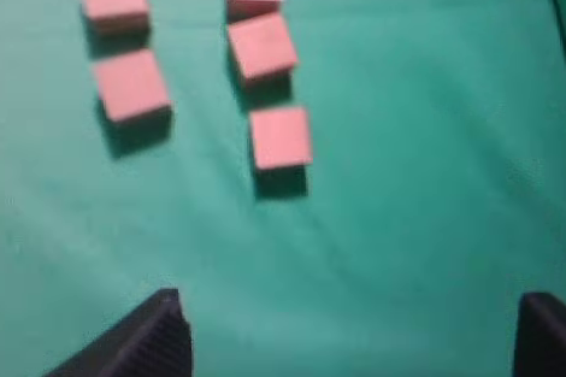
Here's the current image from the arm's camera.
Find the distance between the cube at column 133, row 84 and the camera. Roughly 0.301 m
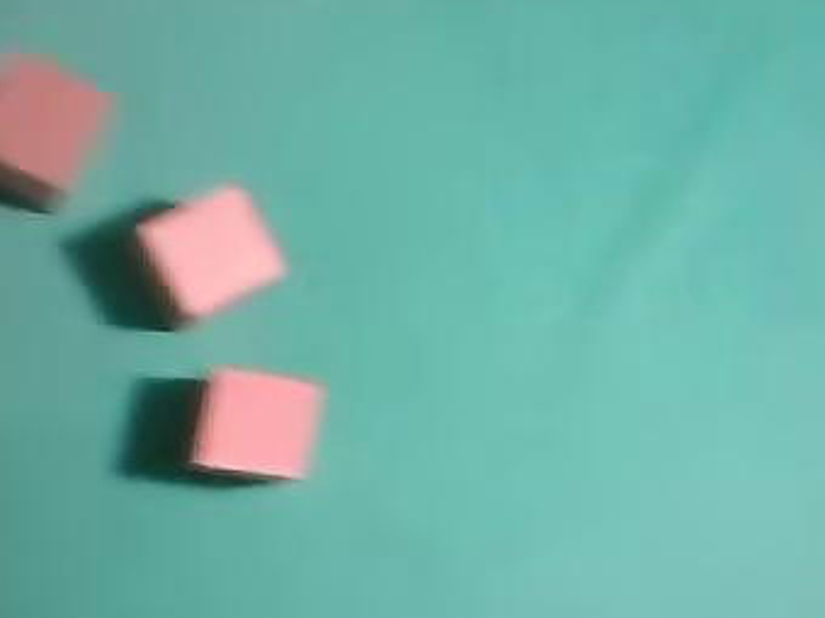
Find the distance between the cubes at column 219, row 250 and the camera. Roughly 0.353 m
